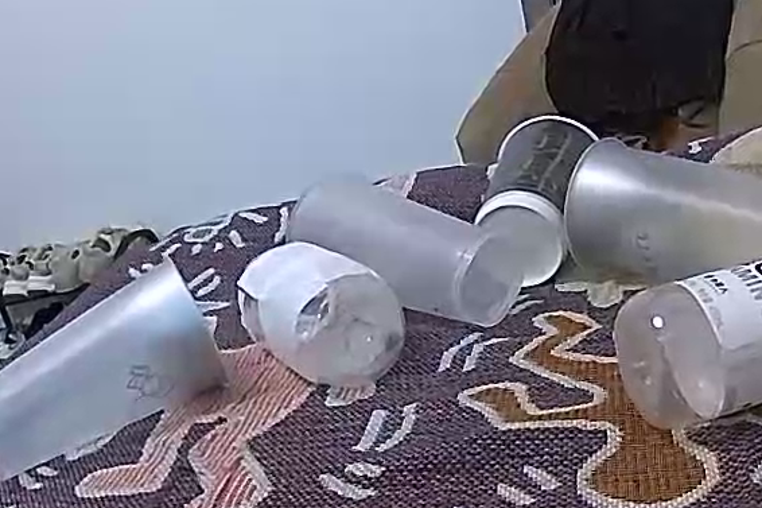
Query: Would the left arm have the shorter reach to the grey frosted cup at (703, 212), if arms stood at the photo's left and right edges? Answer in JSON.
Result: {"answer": "no"}
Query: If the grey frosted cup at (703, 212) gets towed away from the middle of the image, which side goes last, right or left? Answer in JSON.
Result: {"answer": "left"}
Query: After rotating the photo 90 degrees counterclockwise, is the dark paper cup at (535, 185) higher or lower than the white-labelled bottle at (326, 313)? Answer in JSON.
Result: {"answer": "higher"}
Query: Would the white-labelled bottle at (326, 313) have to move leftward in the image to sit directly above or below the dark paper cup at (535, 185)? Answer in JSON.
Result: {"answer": "no"}
